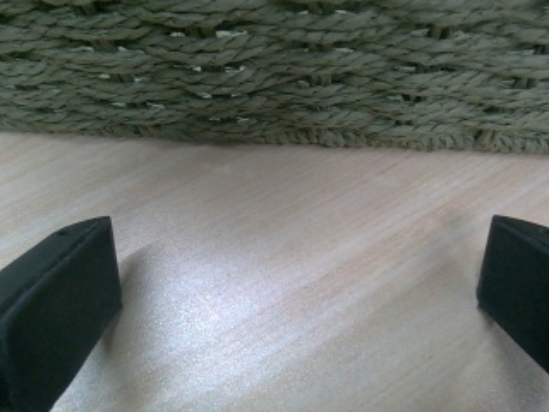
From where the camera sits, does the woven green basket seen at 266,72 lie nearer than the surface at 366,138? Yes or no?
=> yes
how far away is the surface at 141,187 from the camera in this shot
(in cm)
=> 11.3
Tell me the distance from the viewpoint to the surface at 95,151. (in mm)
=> 118
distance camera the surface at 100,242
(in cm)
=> 7.6
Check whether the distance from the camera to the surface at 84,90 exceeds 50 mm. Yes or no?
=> yes
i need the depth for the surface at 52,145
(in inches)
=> 4.7
